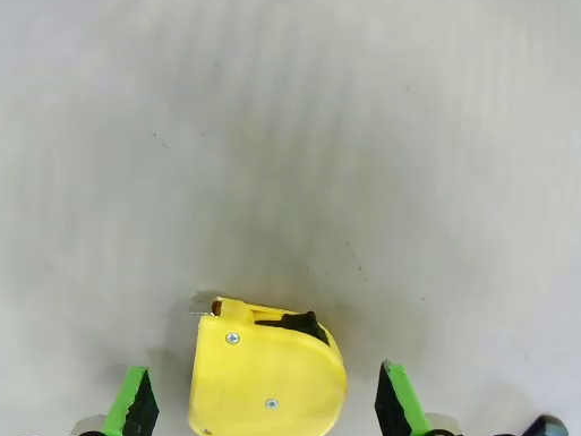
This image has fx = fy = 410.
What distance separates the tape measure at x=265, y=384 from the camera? The tape measure at x=265, y=384 sits 5.2in from the camera.
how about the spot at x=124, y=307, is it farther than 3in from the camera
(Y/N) Y.
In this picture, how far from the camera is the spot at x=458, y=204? Looking through the camera, the spot at x=458, y=204 is about 5.7in away.
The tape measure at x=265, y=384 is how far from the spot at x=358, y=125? A string stretched from the spot at x=358, y=125 to the tape measure at x=265, y=384 would measure 3.6in.
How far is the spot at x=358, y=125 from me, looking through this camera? The spot at x=358, y=125 is at a depth of 5.3in.
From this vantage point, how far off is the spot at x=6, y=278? Along the camera's viewing axis, the spot at x=6, y=278 is 5.4in out.
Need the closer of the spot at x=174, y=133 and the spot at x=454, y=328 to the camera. Of the spot at x=174, y=133 and the spot at x=454, y=328, nearest the camera position is the spot at x=174, y=133.
